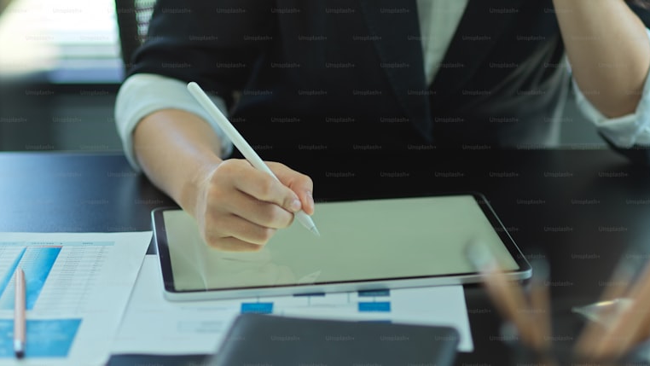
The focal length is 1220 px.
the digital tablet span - 292 mm
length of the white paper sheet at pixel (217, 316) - 261 mm
